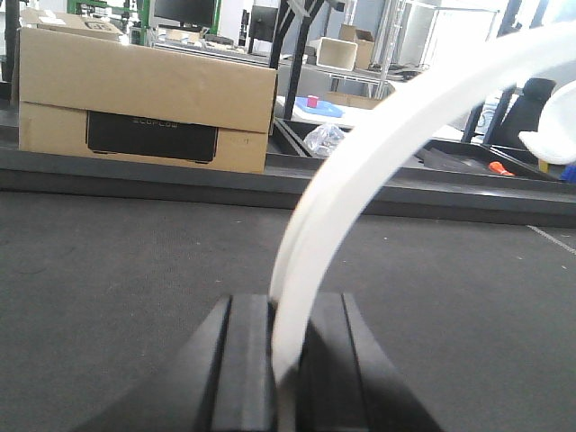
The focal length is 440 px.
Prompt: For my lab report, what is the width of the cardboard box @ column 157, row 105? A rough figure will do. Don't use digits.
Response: Twenty-one centimetres

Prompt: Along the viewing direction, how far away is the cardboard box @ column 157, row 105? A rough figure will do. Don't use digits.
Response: Eighty-four centimetres

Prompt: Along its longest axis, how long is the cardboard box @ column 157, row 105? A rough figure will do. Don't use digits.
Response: Forty-five centimetres

